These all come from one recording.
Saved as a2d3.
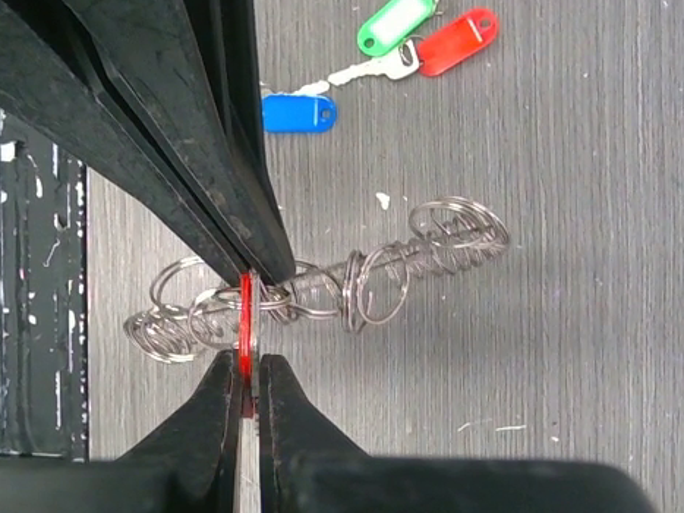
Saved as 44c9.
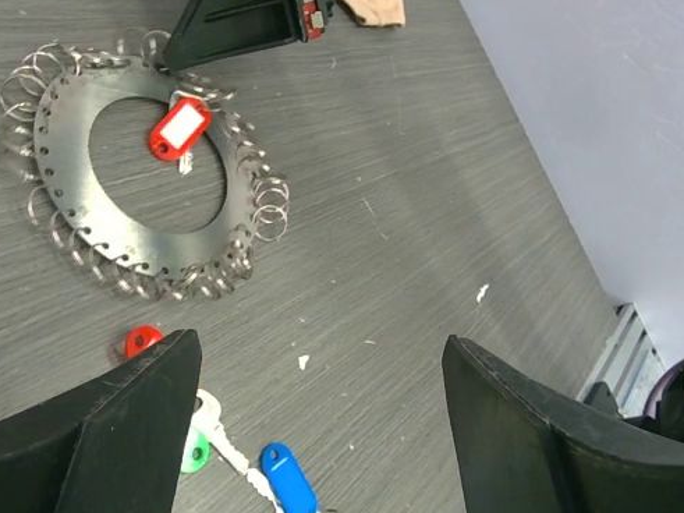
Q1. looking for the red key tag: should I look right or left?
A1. Left

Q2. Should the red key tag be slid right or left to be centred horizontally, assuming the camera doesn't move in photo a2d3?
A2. Left

